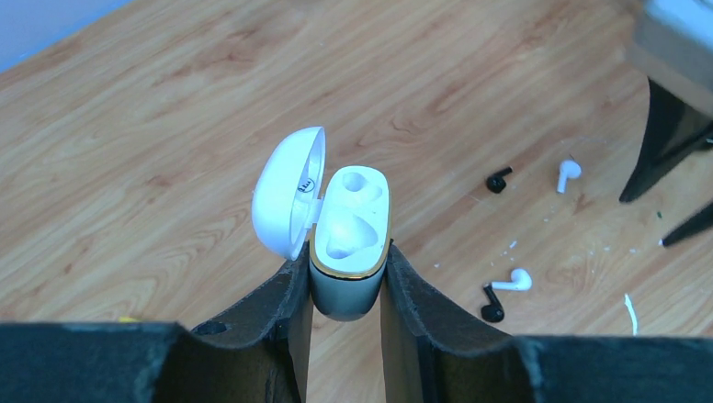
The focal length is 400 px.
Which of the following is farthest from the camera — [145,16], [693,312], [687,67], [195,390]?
[145,16]

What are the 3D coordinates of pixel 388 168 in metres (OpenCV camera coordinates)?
(0.030, -0.032, 0.383)

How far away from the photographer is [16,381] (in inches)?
1.21

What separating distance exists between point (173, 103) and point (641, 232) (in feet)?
1.553

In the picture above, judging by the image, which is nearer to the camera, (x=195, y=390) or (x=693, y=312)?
(x=195, y=390)

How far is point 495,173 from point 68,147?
17.19 inches

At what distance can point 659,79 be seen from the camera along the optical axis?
144 millimetres

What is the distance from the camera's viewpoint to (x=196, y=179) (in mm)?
391

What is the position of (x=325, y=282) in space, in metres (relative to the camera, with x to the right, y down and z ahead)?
(-0.008, 0.022, 0.107)

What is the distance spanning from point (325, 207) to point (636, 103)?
1.328 ft

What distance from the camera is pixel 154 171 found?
397 millimetres

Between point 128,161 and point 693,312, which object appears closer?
point 693,312

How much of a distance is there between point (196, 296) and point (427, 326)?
32.1cm

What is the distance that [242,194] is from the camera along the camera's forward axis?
1.257ft

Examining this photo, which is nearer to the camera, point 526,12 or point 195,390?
point 195,390

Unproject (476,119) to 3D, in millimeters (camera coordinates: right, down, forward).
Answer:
(119, -81, 395)

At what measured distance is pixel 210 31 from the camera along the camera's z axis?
1.489 feet

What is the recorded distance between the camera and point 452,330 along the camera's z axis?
77 mm

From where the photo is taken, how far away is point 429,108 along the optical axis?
0.403 m

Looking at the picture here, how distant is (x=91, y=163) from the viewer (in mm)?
404

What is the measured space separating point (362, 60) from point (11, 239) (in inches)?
15.58

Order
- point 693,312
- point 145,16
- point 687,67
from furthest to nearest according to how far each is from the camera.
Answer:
point 145,16 → point 693,312 → point 687,67

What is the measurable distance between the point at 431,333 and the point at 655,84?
0.194 metres
